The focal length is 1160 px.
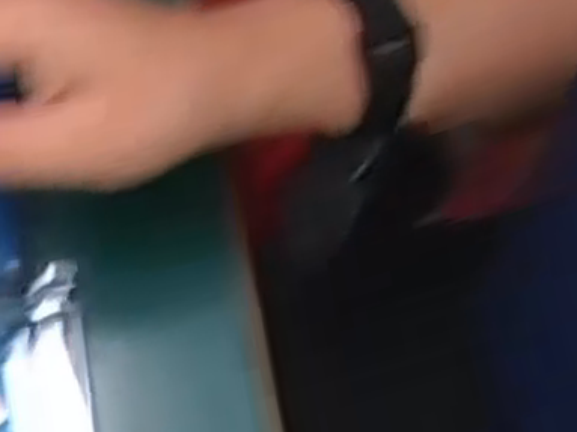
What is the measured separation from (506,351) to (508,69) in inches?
4.22

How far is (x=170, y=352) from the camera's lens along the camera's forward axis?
0.420 m

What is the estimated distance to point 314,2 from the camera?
0.407 m

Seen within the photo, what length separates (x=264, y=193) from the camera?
0.430 metres

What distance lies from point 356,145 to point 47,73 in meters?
0.118

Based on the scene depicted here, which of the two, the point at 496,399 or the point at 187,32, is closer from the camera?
the point at 187,32

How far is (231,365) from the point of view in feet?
1.406

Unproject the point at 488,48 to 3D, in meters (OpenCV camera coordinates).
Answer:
(0.072, -0.060, 0.427)

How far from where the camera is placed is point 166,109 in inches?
14.96

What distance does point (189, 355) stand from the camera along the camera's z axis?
1.385ft

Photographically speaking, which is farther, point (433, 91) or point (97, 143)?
point (433, 91)

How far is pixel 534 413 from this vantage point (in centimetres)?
44.2

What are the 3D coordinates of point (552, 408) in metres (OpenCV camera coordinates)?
(0.097, 0.071, 0.435)

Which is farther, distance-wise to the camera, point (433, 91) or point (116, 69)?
point (433, 91)

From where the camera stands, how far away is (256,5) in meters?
0.404

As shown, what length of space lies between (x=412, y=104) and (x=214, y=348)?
0.376ft

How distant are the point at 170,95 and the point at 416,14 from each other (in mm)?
99

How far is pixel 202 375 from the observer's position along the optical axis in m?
0.424

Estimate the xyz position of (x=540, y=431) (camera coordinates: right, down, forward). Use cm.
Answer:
(9.4, 8.1, 43.8)

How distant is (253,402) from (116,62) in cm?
14.0
